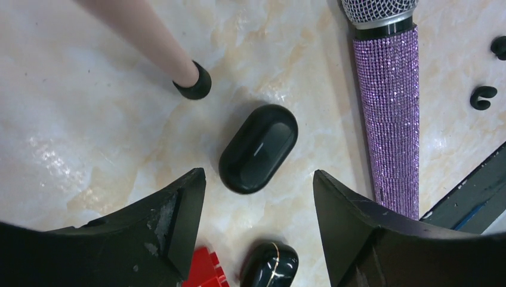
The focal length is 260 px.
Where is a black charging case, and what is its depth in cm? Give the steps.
Location: (262, 143)
Edge pixels: (229, 188), (286, 109)
Apparent size = √((286 - 229)² + (188 - 109)²) = 97 px
Real size ≈ 6.5 cm
Distance = focal length × real size / apparent size = 260 × 6.5 / 97 = 17.4 cm
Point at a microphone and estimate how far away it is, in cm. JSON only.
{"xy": [385, 41], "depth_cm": 16.5}
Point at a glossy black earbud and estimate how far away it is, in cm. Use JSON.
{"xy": [486, 92], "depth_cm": 27.5}
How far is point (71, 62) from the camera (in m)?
0.13
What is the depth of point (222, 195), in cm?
19.2
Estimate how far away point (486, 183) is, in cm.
34.7
